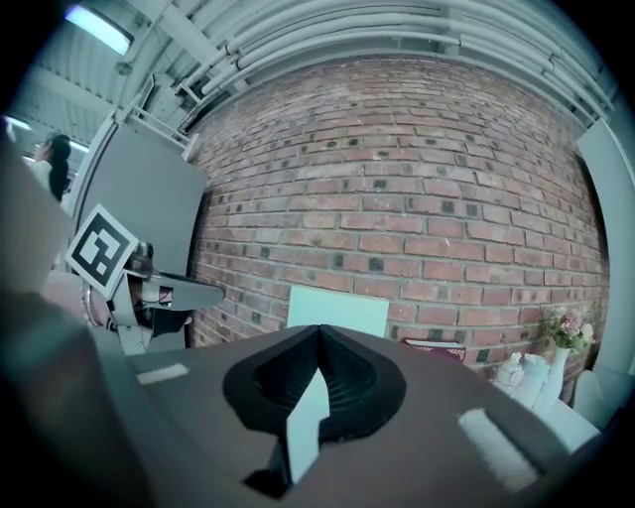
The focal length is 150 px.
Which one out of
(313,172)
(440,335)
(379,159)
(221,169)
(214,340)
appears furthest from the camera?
(221,169)

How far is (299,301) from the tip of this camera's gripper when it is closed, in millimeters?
273

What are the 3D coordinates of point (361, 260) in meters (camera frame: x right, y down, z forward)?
(0.112, 0.024, 0.392)

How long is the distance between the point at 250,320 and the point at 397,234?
55.6 centimetres

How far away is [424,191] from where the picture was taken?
0.355m

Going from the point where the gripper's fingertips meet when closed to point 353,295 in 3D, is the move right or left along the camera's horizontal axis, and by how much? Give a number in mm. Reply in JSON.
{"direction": "right", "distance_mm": 98}

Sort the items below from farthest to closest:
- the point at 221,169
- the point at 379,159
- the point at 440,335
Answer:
the point at 221,169 > the point at 379,159 > the point at 440,335

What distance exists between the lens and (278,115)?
604mm

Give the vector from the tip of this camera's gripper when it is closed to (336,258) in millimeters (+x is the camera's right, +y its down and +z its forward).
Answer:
(55, -33, 309)

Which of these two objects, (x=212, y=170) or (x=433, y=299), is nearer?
(x=433, y=299)

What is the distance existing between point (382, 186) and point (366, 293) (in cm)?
30.8

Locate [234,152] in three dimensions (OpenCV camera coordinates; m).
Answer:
(-0.470, -0.548, 0.671)

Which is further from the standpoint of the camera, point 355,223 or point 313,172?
point 313,172

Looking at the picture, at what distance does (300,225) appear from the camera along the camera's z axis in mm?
469

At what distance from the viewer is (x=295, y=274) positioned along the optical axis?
451 mm

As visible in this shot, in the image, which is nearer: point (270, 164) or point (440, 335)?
point (440, 335)

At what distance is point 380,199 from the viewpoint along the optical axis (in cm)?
39.5

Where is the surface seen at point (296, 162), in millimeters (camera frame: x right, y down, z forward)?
(-89, -336, 510)

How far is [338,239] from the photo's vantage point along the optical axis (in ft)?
1.375

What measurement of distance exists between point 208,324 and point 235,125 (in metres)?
1.199

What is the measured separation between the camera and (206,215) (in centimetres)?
66.6

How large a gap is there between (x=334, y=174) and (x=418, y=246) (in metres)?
0.332

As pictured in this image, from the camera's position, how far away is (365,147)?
1.404 ft

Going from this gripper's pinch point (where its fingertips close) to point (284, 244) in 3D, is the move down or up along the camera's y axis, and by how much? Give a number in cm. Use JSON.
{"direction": "up", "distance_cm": 7.5}

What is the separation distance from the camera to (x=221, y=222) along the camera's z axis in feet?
1.993

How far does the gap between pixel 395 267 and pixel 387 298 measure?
8.2 cm

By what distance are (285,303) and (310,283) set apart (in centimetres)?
10.7
